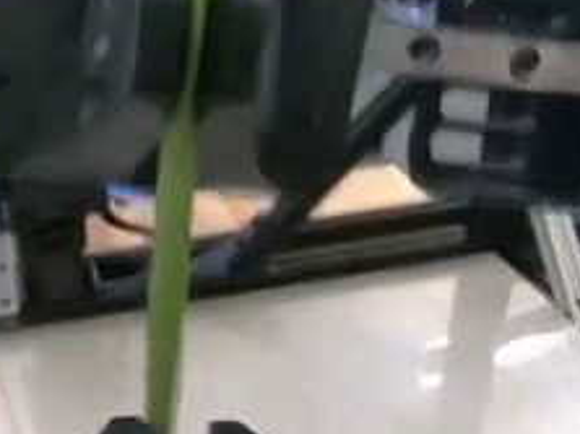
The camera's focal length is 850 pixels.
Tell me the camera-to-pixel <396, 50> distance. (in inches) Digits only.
7.2
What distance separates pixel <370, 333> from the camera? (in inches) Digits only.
25.5
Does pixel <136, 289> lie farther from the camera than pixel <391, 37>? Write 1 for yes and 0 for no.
1
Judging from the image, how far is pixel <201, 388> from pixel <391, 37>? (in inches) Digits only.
17.1
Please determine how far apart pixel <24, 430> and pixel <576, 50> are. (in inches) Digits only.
17.4
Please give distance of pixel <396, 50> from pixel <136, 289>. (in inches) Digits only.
19.9
